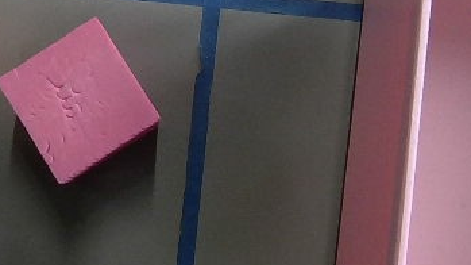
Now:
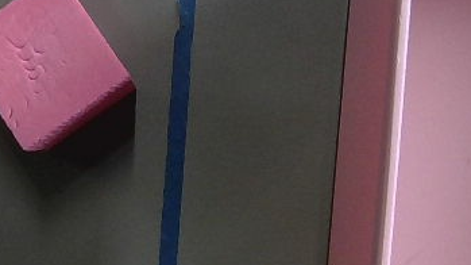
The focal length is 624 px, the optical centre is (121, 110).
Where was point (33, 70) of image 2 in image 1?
[70, 109]
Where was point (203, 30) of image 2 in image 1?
[222, 74]
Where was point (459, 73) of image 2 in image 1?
[456, 124]
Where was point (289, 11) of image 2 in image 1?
[302, 60]
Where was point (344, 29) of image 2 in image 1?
[353, 78]
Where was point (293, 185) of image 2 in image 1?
[302, 223]
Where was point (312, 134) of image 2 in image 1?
[320, 175]
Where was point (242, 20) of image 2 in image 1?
[258, 67]
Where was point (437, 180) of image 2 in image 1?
[435, 222]
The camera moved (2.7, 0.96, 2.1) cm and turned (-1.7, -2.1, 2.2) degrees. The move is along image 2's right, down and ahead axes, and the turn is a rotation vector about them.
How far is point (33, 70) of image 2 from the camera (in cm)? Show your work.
In image 1: (70, 109)
Lens distortion: small
With the camera's turn undone = (70, 109) rotated by (1.7, 2.1, -2.2) degrees = (93, 92)
Shift in x = 93 − 33 = 60 px
Pixels from centre = 93 − 121 = -28 px
Depth = (focal length × move right − pixels from centre × move ahead) ÷ shift = (624 × 2.7 − (-28) × 2.1) ÷ 60 = (1684.8 − (-58.8)) ÷ 60 = 1743.6 ÷ 60 = 29.1 cm
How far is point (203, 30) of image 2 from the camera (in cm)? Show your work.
In image 1: (222, 74)
Lens distortion: small
With the camera's turn undone = (222, 74) rotated by (1.7, 2.1, -2.2) degrees = (244, 51)
Shift in x = 244 − 203 = 41 px
Pixels from centre = 244 − 121 = 123 px
Depth = (focal length × move right − pixels from centre × move ahead) ÷ shift = (624 × 2.7 − 123 × 2.1) ÷ 41 = (1684.8 − 258.3) ÷ 41 = 1426.5 ÷ 41 = 34.8 cm
